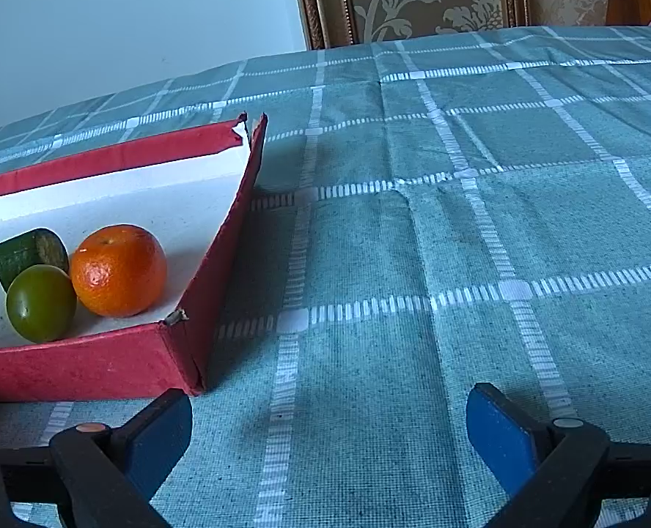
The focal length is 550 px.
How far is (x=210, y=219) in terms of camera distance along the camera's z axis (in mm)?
295

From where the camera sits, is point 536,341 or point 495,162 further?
point 495,162

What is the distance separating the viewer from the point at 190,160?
13.19 inches

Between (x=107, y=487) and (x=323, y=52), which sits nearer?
(x=107, y=487)

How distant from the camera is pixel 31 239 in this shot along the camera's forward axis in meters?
0.25

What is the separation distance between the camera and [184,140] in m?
0.33

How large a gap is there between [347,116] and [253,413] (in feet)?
0.93

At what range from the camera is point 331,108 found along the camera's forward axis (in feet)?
1.40

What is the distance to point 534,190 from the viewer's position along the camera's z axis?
0.886 feet

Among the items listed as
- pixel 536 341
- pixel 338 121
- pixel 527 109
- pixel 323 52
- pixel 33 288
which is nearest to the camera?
pixel 536 341

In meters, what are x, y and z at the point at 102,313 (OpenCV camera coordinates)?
(-0.098, 0.022, 0.226)

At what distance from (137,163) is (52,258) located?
100 mm

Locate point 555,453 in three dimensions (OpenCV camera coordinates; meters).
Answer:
(0.037, 0.031, 0.080)

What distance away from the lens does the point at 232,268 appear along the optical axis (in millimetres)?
256

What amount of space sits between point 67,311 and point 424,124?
259 millimetres

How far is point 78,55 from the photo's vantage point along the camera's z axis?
80.4 centimetres

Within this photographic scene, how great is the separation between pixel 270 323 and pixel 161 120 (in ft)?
1.12

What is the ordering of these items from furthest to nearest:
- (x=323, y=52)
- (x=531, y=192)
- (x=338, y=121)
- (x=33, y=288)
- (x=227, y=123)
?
(x=323, y=52) > (x=338, y=121) > (x=227, y=123) > (x=531, y=192) > (x=33, y=288)

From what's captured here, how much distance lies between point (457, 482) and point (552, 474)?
7.6cm

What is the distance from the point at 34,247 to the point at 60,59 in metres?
0.71

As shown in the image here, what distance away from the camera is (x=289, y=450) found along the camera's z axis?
0.535ft

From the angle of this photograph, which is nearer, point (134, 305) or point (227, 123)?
point (134, 305)

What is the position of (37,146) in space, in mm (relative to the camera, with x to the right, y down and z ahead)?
(-301, -124, 511)
